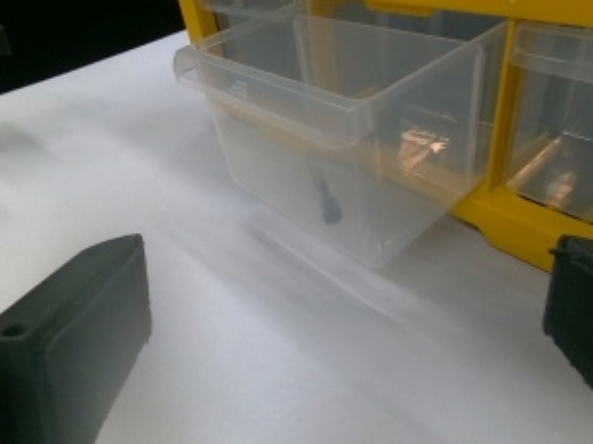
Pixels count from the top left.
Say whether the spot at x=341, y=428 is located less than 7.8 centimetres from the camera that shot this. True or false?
false

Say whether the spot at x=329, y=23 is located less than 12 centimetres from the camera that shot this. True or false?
false

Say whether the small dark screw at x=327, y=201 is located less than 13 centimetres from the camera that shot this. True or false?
false

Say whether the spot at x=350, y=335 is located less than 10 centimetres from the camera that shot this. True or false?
false

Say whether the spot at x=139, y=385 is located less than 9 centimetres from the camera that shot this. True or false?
false

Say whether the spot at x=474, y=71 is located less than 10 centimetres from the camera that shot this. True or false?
false

